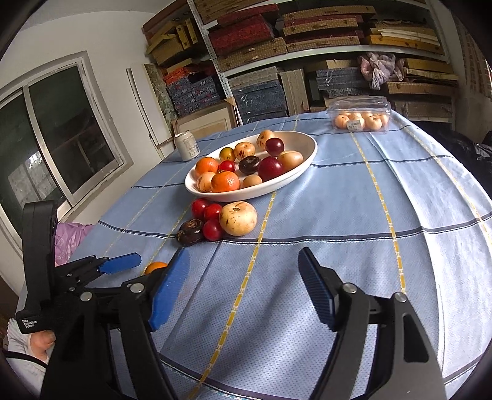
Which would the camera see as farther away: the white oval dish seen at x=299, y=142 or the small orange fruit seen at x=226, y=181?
the white oval dish
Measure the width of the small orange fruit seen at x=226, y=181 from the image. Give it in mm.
43 millimetres
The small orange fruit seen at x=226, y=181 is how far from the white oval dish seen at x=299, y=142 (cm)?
19.1 centimetres
